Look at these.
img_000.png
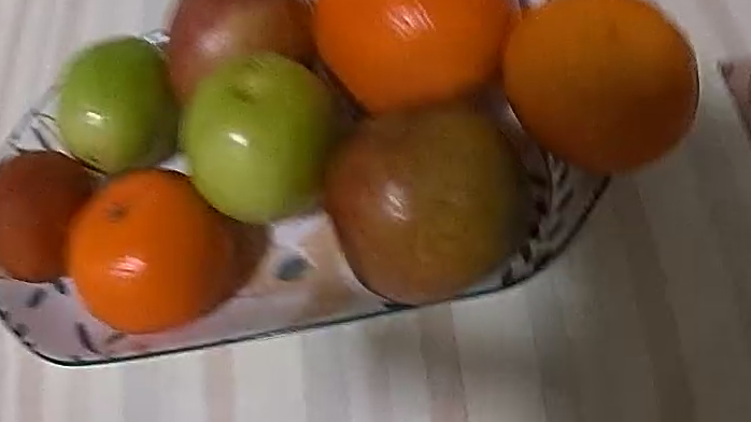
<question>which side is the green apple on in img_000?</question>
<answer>left</answer>
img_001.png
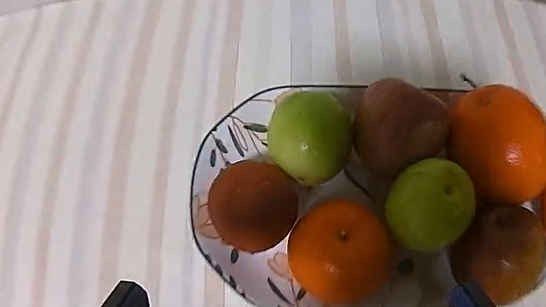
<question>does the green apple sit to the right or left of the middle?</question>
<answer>right</answer>
